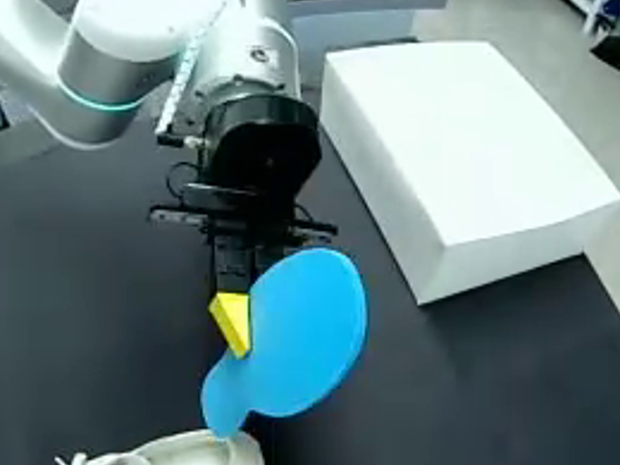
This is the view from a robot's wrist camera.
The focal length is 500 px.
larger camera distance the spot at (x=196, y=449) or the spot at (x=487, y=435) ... spot at (x=487, y=435)
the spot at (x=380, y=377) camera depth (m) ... 0.580
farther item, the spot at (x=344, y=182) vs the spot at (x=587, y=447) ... spot at (x=344, y=182)
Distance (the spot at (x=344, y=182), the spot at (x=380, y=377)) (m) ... 0.314
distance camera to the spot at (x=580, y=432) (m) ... 0.543
